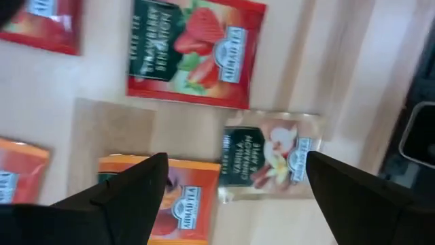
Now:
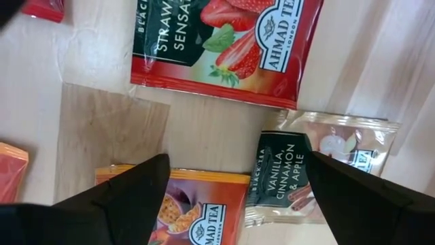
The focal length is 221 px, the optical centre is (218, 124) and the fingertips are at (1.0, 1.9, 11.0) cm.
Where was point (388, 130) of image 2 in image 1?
[320, 121]
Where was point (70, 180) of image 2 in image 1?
[79, 170]
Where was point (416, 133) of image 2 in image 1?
[340, 123]
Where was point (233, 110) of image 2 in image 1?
[202, 112]
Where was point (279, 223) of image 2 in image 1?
[246, 200]
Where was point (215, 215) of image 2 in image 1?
[192, 195]
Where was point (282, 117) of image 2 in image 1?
[239, 115]
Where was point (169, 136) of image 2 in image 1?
[156, 134]
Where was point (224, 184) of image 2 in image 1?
[200, 171]
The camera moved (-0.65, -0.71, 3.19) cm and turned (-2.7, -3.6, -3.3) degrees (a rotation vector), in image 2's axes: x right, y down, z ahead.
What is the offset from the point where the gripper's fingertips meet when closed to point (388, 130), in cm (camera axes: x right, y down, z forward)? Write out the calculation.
Same point in image 1: (320, 121)
Lens distortion: small
Corrected for the turn = (320, 121) rotated by (2.7, 3.6, 3.3) degrees = (338, 117)
Shift in x = 338 - 388 = -50 px
Pixels from centre = 338 - 218 = 120 px
Depth = (focal length × move right - pixels from centre × move ahead) / shift = (221 × (-0.65) - 120 × 3.19) / (-50) = (-143.65 - 382.8) / (-50) = -526.45 / (-50) = 10.5 cm
Right of the camera = (x - centre x) × depth / focal length = (388 - 218) × 10.5 / 221 = 8.1 cm
Down from the camera = (y - centre y) × depth / focal length = (130 - 124) × 10.5 / 221 = 0.3 cm
Offset = (right, down, depth) - fingertips = (8.1, 0.3, 10.5) - (1.0, 1.9, 11.0) = (7.1, -1.6, -0.5) cm
Between the fingers? no
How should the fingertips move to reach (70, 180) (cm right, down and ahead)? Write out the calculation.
Same point in image 1: (79, 170)
Lens distortion: small
Corrected for the turn = (79, 170) rotated by (2.7, 3.6, 3.3) degrees = (97, 150)
Shift in y = 150 - 180 = -30 px
Pixels from centre = 150 - 124 = 26 px
Depth = (focal length × move down - pixels from centre × move ahead) / shift = (221 × (-0.71) - 26 × 3.19) / (-30) = (-156.91 - 82.94) / (-30) = -239.85 / (-30) = 8.0 cm
Right of the camera = (x - centre x) × depth / focal length = (70 - 218) × 8.0 / 221 = -5.4 cm
Down from the camera = (y - centre y) × depth / focal length = (180 - 124) × 8.0 / 221 = 2.0 cm
Offset = (right, down, depth) - fingertips = (-5.4, 2.0, 8.0) - (1.0, 1.9, 11.0) = (-6.4, 0.1, -3.0) cm
Between the fingers? no
